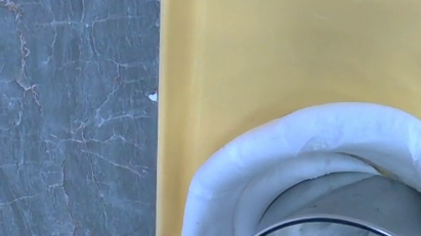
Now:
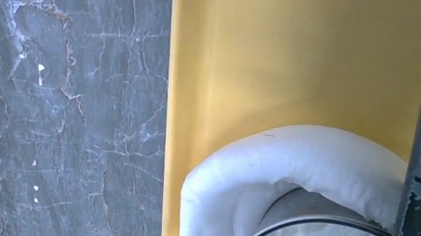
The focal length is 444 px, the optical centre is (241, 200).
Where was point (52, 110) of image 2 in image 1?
[9, 103]
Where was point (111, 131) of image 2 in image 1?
[67, 119]
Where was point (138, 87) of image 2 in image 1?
[90, 72]
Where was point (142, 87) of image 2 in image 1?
[94, 72]
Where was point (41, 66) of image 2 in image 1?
out of view
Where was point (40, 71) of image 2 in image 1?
out of view
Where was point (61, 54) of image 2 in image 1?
[15, 46]
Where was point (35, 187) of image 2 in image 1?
out of view
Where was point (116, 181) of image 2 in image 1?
[74, 169]
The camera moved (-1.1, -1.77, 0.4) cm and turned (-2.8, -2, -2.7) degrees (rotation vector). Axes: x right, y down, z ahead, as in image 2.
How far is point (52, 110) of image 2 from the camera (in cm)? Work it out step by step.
Same point in image 1: (9, 103)
Lens distortion: small
Without the rotation = (9, 103) rotated by (2.8, 2, 2.7) degrees = (31, 71)
Disparity in y = 71 - 110 = -39 px
Pixels from centre = 71 - 200 = -129 px
Depth = (focal length * move down - pixels from centre * move ahead) / disparity = (444 * (-1.77) - (-129) * 0.4) / (-39) = (-785.88 - (-51.6)) / (-39) = -734.28 / (-39) = 18.8 cm
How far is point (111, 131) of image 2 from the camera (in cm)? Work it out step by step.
Same point in image 1: (67, 119)
Lens distortion: small
Without the rotation = (67, 119) rotated by (2.8, 2, 2.7) degrees = (87, 90)
Disparity in y = 90 - 131 = -41 px
Pixels from centre = 90 - 200 = -110 px
Depth = (focal length * move down - pixels from centre * move ahead) / disparity = (444 * (-1.77) - (-110) * 0.4) / (-41) = (-785.88 - (-44)) / (-41) = -741.88 / (-41) = 18.1 cm
